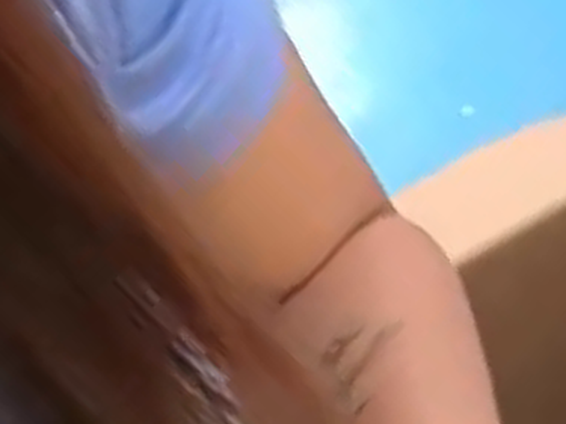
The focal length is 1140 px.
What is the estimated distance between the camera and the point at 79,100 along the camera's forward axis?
182 millimetres

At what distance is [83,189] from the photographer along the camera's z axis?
0.626 feet

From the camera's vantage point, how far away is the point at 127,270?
7.90 inches

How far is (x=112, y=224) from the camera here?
195 mm

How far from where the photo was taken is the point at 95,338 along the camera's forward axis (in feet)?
0.677

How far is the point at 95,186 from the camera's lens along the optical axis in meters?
0.190

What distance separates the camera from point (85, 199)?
0.630 ft
